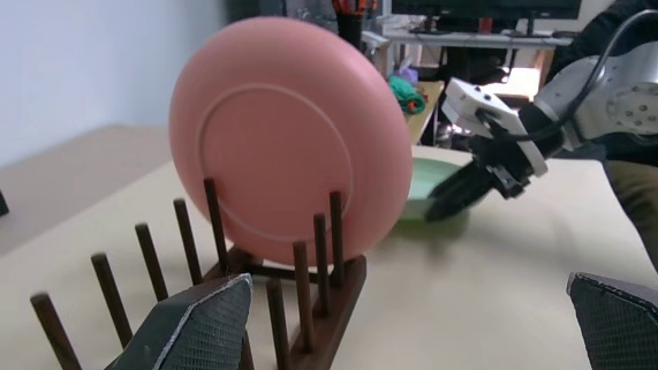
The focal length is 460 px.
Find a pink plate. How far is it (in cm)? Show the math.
Location: (282, 114)
Opposite edges: (199, 51), (384, 236)
Apparent size = √((384 - 199)² + (236 - 51)²) = 262 px
Actual size ≈ 18.4 cm
Depth = focal length × actual size / apparent size = 460 × 18.4 / 262 = 32.3 cm
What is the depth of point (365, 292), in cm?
37.3
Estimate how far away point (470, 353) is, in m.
0.313
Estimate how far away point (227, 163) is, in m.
0.342
